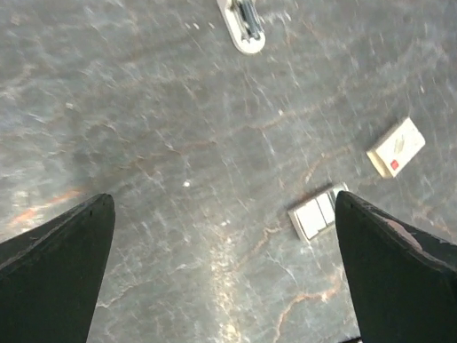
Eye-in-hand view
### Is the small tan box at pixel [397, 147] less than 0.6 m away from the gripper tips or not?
yes

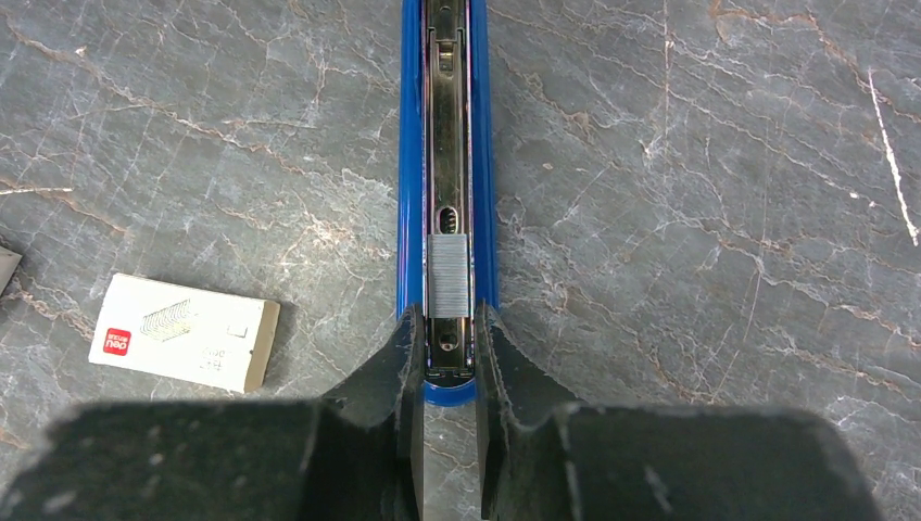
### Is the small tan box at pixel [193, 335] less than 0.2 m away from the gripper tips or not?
yes

